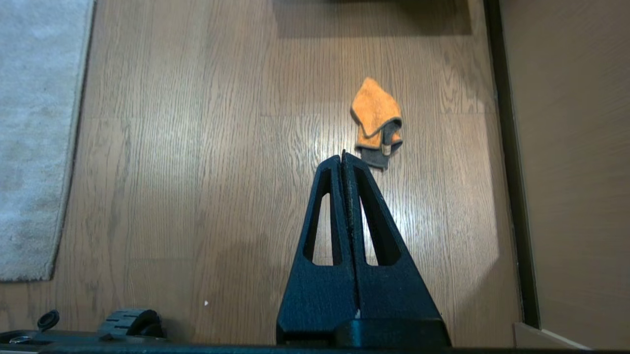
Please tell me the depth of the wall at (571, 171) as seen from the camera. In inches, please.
18.9 in

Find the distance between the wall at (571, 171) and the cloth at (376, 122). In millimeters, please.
330 mm

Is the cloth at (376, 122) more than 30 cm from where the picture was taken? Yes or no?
yes

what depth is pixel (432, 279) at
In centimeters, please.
60.6 cm

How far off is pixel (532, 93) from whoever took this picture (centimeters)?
56.3 cm

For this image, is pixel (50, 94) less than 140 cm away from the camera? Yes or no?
yes

